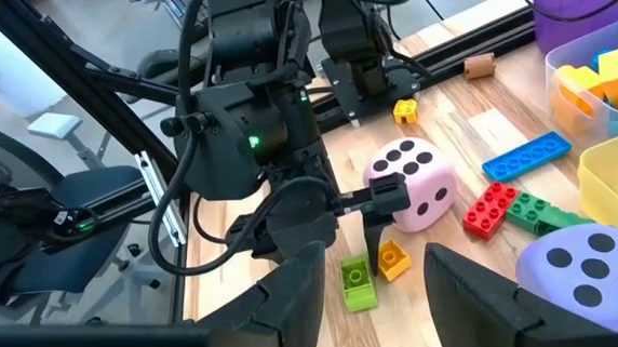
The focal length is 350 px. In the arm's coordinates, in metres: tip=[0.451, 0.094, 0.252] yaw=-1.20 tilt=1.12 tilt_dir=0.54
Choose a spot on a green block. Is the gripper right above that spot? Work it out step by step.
Green block: pixel (358, 281)
Going straight down, the gripper lands: below the picture
Offset right in the picture ≈ -0.077 m
Offset up in the picture ≈ 0.125 m
Picture right, in the arm's axes = (cos(yaw), sin(yaw)) = (cos(-1.20), sin(-1.20)) = (0.362, -0.932)
Picture up, in the arm's axes = (-sin(yaw), cos(yaw)) = (0.932, 0.362)
Move = offset right · picture right + offset up · picture up = -0.077 · (0.362, -0.932) + 0.125 · (0.932, 0.362) = (0.089, 0.117) m
Target = tip + move = (0.451, 0.094) + (0.089, 0.117) = (0.540, 0.211) m
Length of the move = √(0.089² + 0.117²) = 0.147 m
Lined up (within 0.02 m)? 0.147 ≥ 0.02, so no
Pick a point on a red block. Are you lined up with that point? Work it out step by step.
Red block: pixel (483, 221)
Going straight down, the gripper lands: below the picture
Offset right in the picture ≈ 0.064 m
Offset up in the picture ≈ 0.171 m
Picture right, in the arm's axes = (cos(yaw), sin(yaw)) = (cos(-1.20), sin(-1.20)) = (0.362, -0.932)
Picture up, in the arm's axes = (-sin(yaw), cos(yaw)) = (0.932, 0.362)
Move = offset right · picture right + offset up · picture up = 0.064 · (0.362, -0.932) + 0.171 · (0.932, 0.362) = (0.183, 0.002) m
Target = tip + move = (0.451, 0.094) + (0.183, 0.002) = (0.634, 0.096) m
Length of the move = √(0.183² + 0.002²) = 0.183 m
Lined up (within 0.02 m)? 0.183 ≥ 0.02, so no
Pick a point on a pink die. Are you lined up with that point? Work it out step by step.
Pink die: pixel (411, 157)
Going straight down, the gripper lands: below the picture
Offset right in the picture ≈ 0.006 m
Offset up in the picture ≈ 0.225 m
Picture right, in the arm's axes = (cos(yaw), sin(yaw)) = (cos(-1.20), sin(-1.20)) = (0.362, -0.932)
Picture up, in the arm's axes = (-sin(yaw), cos(yaw)) = (0.932, 0.362)
Move = offset right · picture right + offset up · picture up = 0.006 · (0.362, -0.932) + 0.225 · (0.932, 0.362) = (0.212, 0.076) m
Target = tip + move = (0.451, 0.094) + (0.212, 0.076) = (0.663, 0.170) m
Length of the move = √(0.212² + 0.076²) = 0.225 m
Lined up (within 0.02 m)? 0.225 ≥ 0.02, so no
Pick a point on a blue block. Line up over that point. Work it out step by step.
Blue block: pixel (548, 147)
Going straight down, the gripper lands: below the picture
Offset right in the picture ≈ 0.162 m
Offset up in the picture ≈ 0.261 m
Picture right, in the arm's axes = (cos(yaw), sin(yaw)) = (cos(-1.20), sin(-1.20)) = (0.362, -0.932)
Picture up, in the arm's axes = (-sin(yaw), cos(yaw)) = (0.932, 0.362)
Move = offset right · picture right + offset up · picture up = 0.162 · (0.362, -0.932) + 0.261 · (0.932, 0.362) = (0.302, -0.057) m
Target = tip + move = (0.451, 0.094) + (0.302, -0.057) = (0.753, 0.037) m
Length of the move = √(0.302² + (-0.057)²) = 0.307 m
Lined up before the move (within 0.02 m)? 0.307 ≥ 0.02, so no
